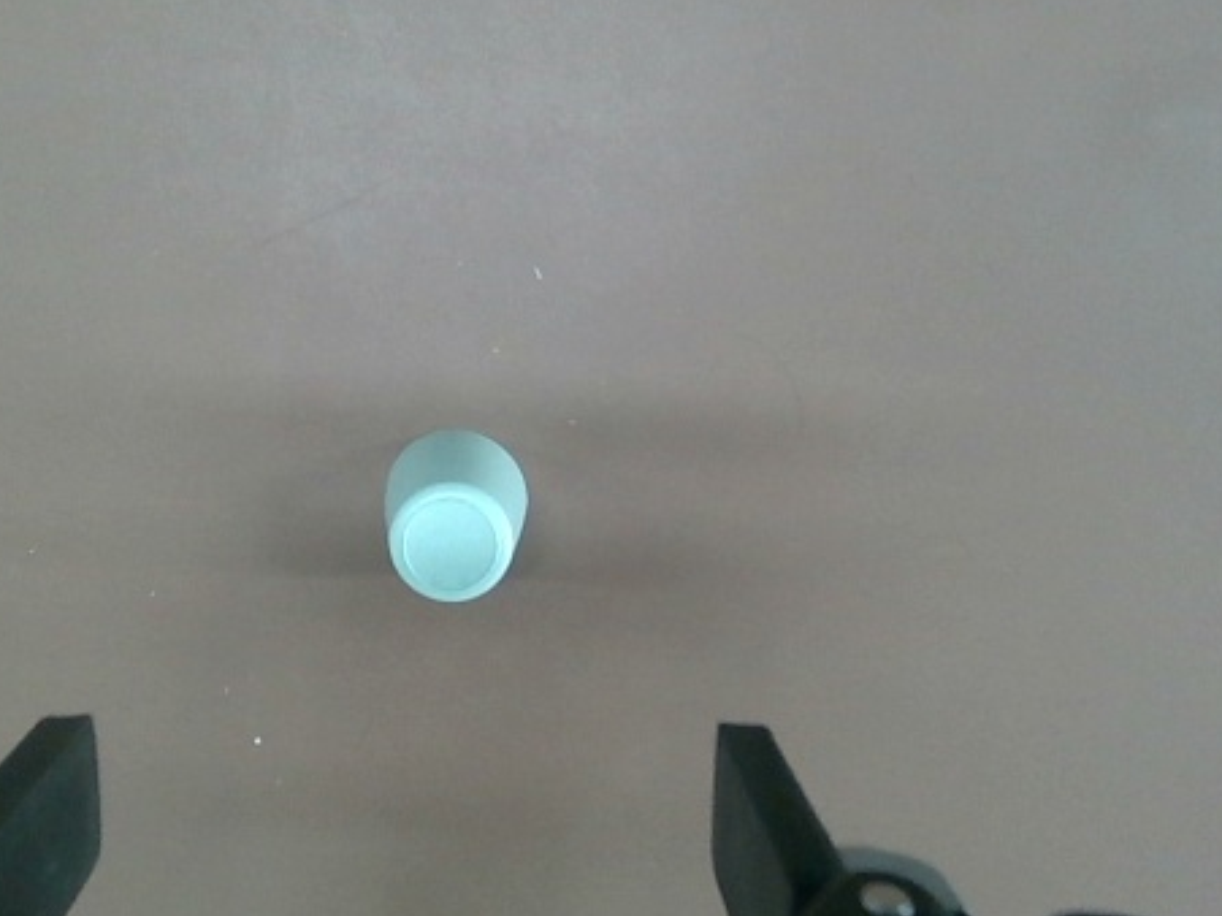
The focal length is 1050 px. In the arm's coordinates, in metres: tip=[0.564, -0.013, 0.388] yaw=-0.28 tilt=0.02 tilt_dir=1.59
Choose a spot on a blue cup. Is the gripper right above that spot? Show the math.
Blue cup: pixel (459, 486)
Going straight down, the gripper lands at: (463, 408)
Offset right in the image ≈ 0.000 m
Offset up in the image ≈ -0.025 m
Image right, in the arm's axes = (cos(yaw), sin(yaw)) = (cos(-0.28), sin(-0.28)) = (0.961, -0.276)
Image up, in the arm's axes = (-sin(yaw), cos(yaw)) = (0.276, 0.961)
Move = offset right * image right + offset up * image up = 0.000 * (0.961, -0.276) + (-0.025) * (0.276, 0.961) = (-0.007, -0.024) m
Target = tip + move = (0.564, -0.013) + (-0.007, -0.024) = (0.557, -0.037) m
Distance to move = sqrt((-0.007)^2 + (-0.024)^2) = 0.025 m
Lined up (within 0.02 m)? 0.025 >= 0.02, so no
